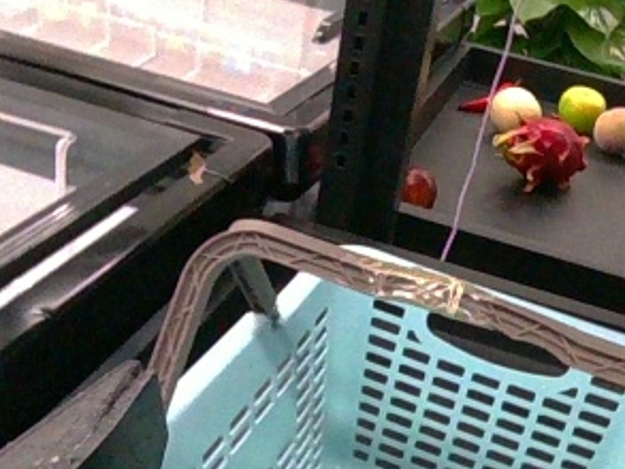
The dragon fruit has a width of 0.10 m.
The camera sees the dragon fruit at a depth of 1.24 m.
